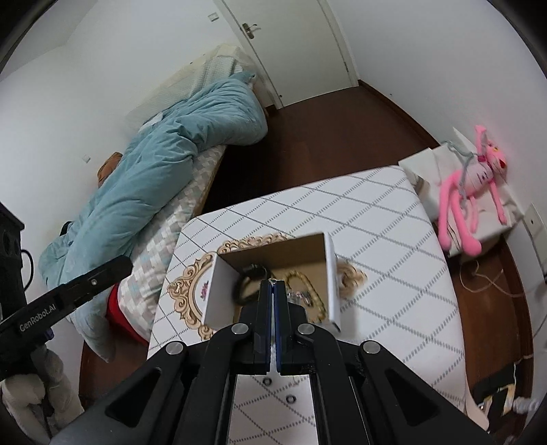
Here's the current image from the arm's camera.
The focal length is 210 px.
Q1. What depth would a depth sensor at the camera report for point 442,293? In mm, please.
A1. 209 millimetres

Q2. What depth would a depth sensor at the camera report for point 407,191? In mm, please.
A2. 323 millimetres

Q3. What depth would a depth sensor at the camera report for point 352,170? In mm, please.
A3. 1046 millimetres

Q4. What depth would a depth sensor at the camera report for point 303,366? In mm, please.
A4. 65 millimetres

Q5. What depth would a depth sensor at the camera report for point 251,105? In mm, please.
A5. 1175 millimetres

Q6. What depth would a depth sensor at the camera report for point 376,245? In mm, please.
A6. 298 millimetres

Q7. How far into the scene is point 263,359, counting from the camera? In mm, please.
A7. 67 millimetres

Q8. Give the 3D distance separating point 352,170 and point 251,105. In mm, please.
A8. 756 millimetres

